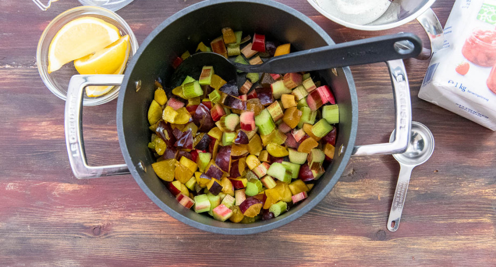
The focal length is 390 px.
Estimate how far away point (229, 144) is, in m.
0.416
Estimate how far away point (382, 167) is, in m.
0.448
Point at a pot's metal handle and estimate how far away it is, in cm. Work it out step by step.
Position in the image: (76, 126)
Edges: (83, 75), (88, 178)
Apparent size = sqrt((88 - 83)^2 + (178 - 75)^2) = 103 px
Actual size: about 8.8 cm
Depth = focal length * actual size / apparent size = 390 * 8.8 / 103 = 33.3 cm
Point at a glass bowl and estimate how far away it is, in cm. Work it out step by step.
Position in the image: (69, 69)
Edges: (50, 90), (108, 10)
Apparent size = sqrt((108 - 50)^2 + (90 - 10)^2) = 99 px
Actual size: about 11.5 cm
Depth = focal length * actual size / apparent size = 390 * 11.5 / 99 = 45.3 cm
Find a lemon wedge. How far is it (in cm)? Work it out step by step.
Position in the image: (80, 40)
Edges: (48, 56), (113, 25)
Apparent size = sqrt((113 - 48)^2 + (56 - 25)^2) = 72 px
Actual size: about 7.9 cm
Depth = focal length * actual size / apparent size = 390 * 7.9 / 72 = 42.8 cm
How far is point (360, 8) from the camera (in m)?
0.418
